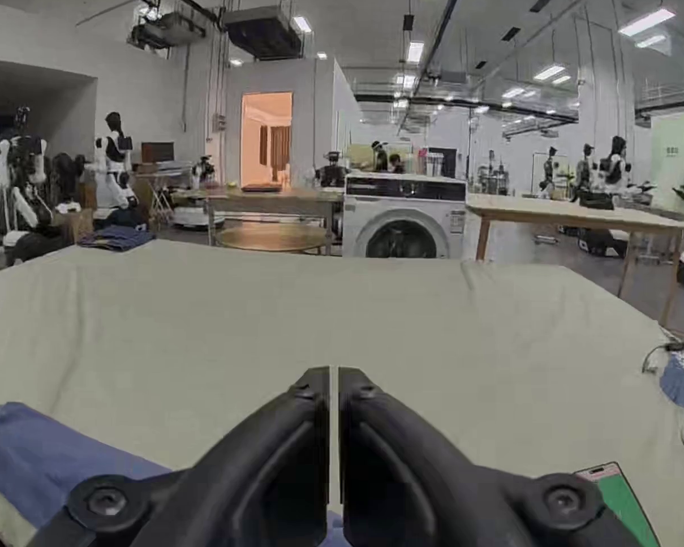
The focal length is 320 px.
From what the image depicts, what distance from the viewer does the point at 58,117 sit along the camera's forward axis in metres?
3.45

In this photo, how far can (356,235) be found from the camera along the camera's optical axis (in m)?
1.53

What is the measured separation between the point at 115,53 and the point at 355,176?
16.848 feet

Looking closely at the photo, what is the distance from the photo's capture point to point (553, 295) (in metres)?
0.80

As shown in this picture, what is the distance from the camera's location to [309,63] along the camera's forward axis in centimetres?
542.4

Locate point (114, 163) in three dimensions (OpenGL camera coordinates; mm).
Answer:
(-2727, 1235, -3053)

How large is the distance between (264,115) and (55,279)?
20.698ft

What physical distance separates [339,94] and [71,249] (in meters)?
6.38

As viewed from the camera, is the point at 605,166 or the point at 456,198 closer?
the point at 456,198

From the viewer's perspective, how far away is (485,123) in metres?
6.57

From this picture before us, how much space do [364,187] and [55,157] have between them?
4.82 meters

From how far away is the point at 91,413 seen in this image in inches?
13.17

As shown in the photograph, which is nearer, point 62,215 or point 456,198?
point 456,198

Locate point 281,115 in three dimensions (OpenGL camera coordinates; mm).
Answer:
(-1244, 3216, -5976)

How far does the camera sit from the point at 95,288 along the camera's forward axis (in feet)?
2.28

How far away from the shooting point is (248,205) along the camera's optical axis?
5.402 ft

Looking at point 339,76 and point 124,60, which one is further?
point 339,76
